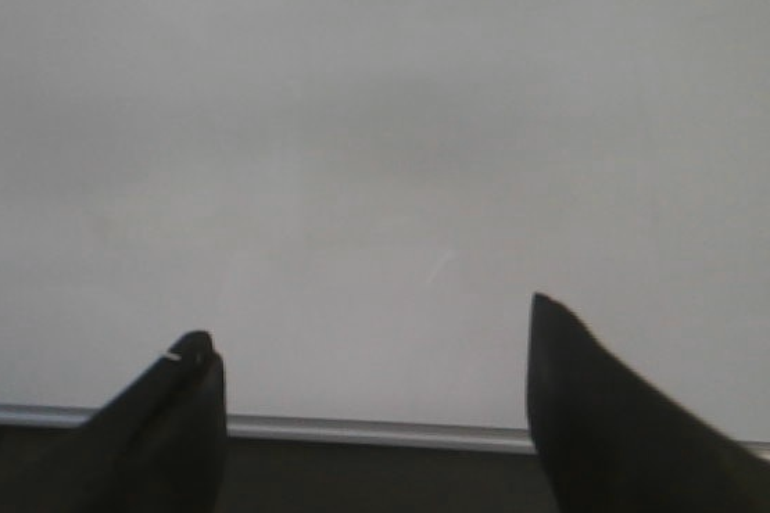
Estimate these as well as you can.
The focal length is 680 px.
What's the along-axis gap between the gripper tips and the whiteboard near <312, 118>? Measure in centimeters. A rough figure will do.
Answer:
25 cm.
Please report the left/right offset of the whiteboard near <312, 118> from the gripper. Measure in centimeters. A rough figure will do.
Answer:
Left by 3 cm.
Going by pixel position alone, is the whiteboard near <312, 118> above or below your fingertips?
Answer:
Above.
